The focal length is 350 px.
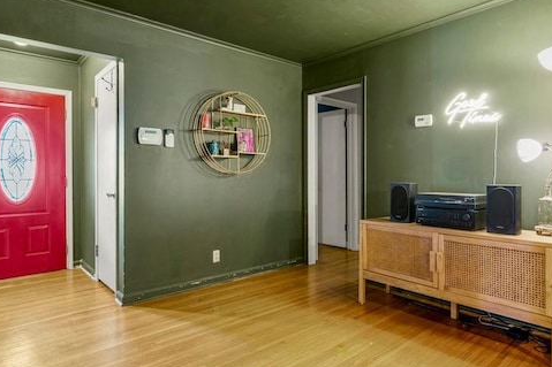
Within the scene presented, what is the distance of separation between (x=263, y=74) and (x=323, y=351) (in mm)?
3064

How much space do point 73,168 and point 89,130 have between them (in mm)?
576

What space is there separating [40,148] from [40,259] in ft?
4.25

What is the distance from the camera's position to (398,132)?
3.47m

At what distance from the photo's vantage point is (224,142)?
3796 mm

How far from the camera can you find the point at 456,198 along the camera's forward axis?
2.59 meters

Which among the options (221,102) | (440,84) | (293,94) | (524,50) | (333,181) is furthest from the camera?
(333,181)

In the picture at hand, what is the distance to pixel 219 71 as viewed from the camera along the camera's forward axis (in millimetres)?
3773

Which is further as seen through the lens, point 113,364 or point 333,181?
point 333,181

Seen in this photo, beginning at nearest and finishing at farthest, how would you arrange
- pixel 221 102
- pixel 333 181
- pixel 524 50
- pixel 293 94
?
pixel 524 50 < pixel 221 102 < pixel 293 94 < pixel 333 181

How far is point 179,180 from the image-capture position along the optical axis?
3492mm

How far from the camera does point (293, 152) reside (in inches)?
176

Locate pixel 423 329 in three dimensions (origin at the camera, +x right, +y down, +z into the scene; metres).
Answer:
(1.11, 1.10, 2.64)

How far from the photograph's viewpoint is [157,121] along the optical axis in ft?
11.0

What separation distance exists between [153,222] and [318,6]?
240 cm

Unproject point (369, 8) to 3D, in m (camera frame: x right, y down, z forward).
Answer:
(0.77, -1.45, 2.90)

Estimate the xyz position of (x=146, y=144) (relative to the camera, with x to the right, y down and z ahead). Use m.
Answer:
(-1.19, -0.36, 3.28)

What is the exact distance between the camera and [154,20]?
3222mm

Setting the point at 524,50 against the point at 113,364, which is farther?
the point at 524,50

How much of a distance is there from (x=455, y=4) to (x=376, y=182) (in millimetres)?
1709

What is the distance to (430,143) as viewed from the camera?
10.6 feet

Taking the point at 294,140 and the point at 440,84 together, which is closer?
the point at 440,84

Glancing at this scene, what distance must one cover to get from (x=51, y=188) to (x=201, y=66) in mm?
2365
